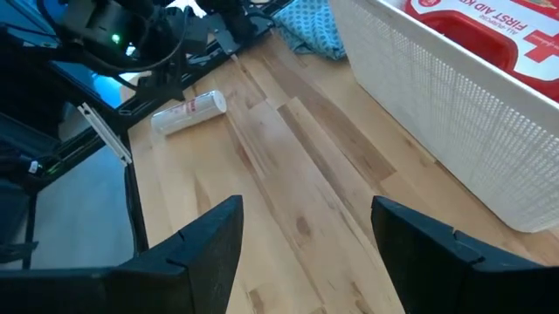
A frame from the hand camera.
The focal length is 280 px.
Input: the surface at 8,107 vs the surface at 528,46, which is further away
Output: The surface at 8,107.
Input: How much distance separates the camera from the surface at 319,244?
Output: 0.386 meters.
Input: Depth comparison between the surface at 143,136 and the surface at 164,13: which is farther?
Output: The surface at 143,136.
